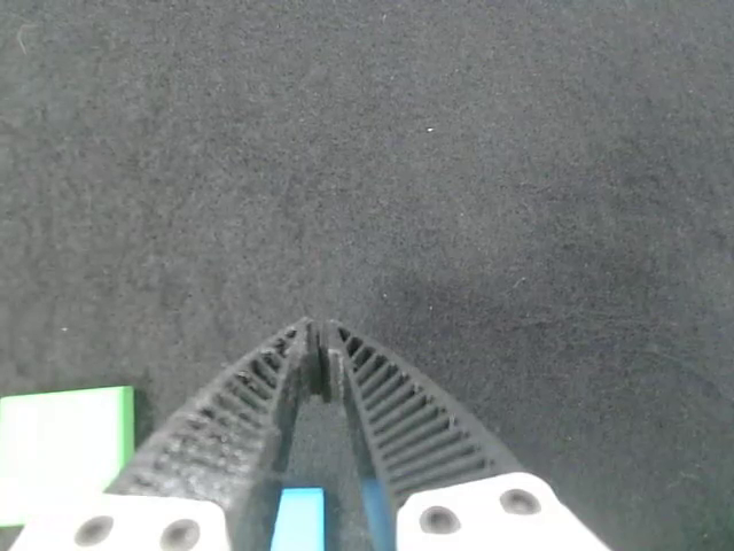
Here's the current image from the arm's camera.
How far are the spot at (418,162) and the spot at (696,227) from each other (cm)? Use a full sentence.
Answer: Measured point to point, the spot at (418,162) and the spot at (696,227) are 9.4 cm apart.
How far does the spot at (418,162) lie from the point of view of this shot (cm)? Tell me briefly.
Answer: The depth of the spot at (418,162) is 17.6 cm.
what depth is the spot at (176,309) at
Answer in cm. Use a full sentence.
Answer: The distance between the lens and the spot at (176,309) is 16.6 cm.
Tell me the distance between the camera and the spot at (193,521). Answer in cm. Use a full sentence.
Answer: From where the picture was taken, the spot at (193,521) is about 7.3 cm away.
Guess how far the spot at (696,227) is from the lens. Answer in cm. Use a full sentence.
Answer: From where the picture was taken, the spot at (696,227) is about 17.2 cm away.
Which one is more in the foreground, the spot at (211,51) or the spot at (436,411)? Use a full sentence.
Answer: Of the spot at (211,51) and the spot at (436,411), the one in front from the camera's view is the spot at (436,411).
